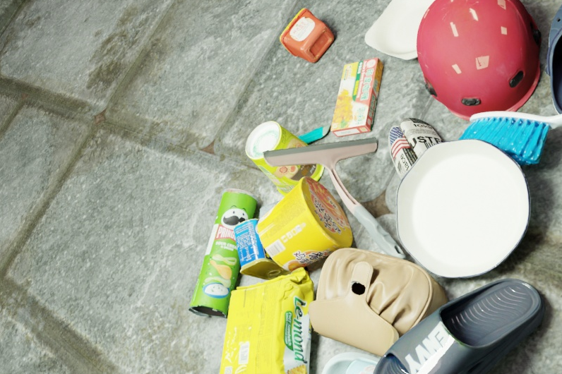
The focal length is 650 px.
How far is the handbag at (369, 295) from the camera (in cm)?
96.2
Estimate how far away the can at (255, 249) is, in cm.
111.6
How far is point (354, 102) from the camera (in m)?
1.222
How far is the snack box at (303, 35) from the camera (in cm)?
136.3
